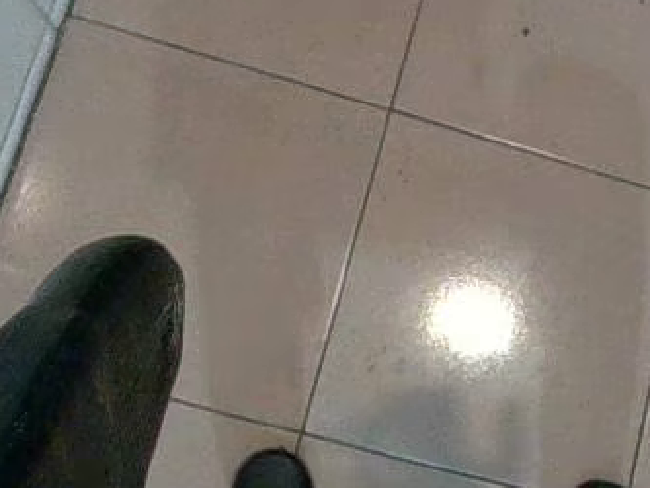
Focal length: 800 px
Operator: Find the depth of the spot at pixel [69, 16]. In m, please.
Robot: About 0.671 metres
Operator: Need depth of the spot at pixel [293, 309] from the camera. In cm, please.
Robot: About 65.1 centimetres
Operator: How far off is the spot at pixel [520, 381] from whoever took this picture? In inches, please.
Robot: About 25.6 inches
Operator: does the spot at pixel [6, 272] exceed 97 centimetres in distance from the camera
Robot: No
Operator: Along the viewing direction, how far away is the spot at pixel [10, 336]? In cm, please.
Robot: About 7.5 centimetres
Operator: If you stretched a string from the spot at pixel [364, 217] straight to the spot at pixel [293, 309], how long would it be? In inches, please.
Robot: About 3.8 inches
